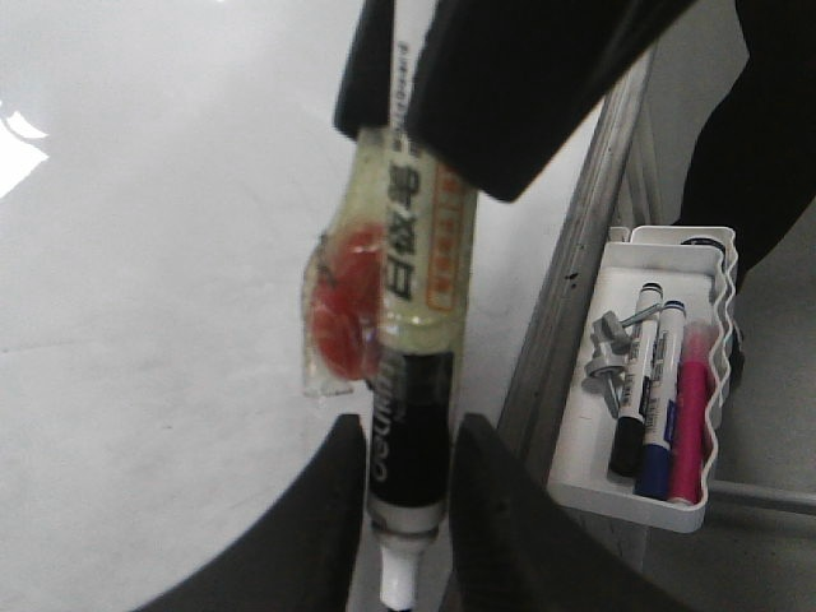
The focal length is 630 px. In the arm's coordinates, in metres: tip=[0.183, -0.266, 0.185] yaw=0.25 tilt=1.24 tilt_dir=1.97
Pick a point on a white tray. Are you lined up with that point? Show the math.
White tray: at (624, 492)
Going straight down, the gripper lands at: (406, 459)
Error right in the picture ≈ 0.034 m
Error up in the picture ≈ 0.125 m (measured parallel to the ground, though from here the point appears below the landing spot)
Picture right, in the arm's axes = (cos(yaw), sin(yaw)) = (cos(0.25), sin(0.25)) = (0.969, 0.247)
Picture up, in the arm's axes = (-sin(yaw), cos(yaw)) = (-0.247, 0.969)
Move = error right · picture right + error up · picture up = 0.034 · (0.969, 0.247) + 0.125 · (-0.247, 0.969) = (0.002, 0.130) m
Goal = tip + move = (0.183, -0.266) + (0.002, 0.130) = (0.185, -0.136) m
Length of the move = √(0.002² + 0.130²) = 0.130 m
Lined up (within 0.02 m)? 0.130 ≥ 0.02, so no
